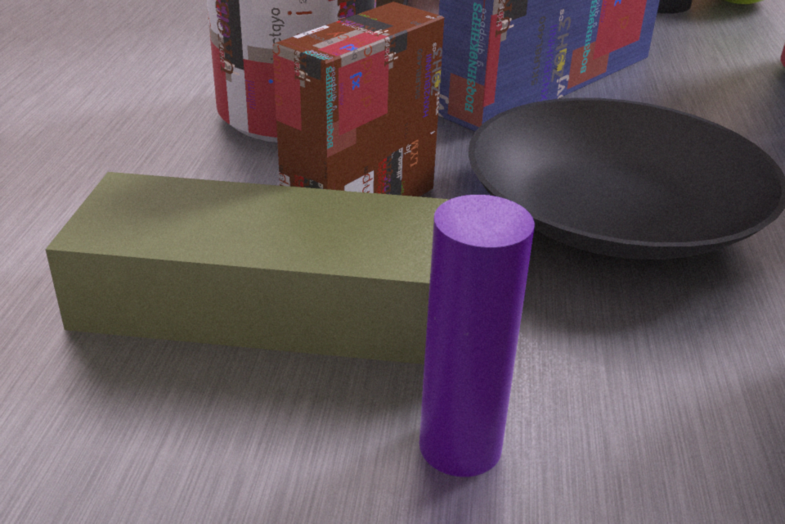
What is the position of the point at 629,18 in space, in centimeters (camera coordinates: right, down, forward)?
(14.6, -15.0, 53.1)

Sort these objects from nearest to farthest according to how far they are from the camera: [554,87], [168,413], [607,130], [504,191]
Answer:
[168,413] → [504,191] → [607,130] → [554,87]

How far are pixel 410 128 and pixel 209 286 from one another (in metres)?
0.127

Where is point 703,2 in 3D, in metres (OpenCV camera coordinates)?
(0.243, -0.203, 0.675)

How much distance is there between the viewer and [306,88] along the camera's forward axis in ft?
1.099

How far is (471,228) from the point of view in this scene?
0.227m

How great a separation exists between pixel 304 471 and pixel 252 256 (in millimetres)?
77

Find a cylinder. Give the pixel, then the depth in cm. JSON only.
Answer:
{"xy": [473, 330], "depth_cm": 23.6}

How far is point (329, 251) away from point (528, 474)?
0.102 metres

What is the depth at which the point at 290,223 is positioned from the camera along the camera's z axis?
12.58 inches

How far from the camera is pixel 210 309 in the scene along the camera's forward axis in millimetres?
308

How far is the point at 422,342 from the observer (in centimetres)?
30.6

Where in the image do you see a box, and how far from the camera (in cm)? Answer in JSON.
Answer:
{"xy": [361, 102], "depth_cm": 34.8}

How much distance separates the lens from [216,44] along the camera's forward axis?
43.8 cm

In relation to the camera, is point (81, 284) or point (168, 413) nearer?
point (168, 413)

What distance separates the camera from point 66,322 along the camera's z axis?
0.319 meters

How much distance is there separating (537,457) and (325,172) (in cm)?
14.3

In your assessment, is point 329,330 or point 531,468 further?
point 329,330

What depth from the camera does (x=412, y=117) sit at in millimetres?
380
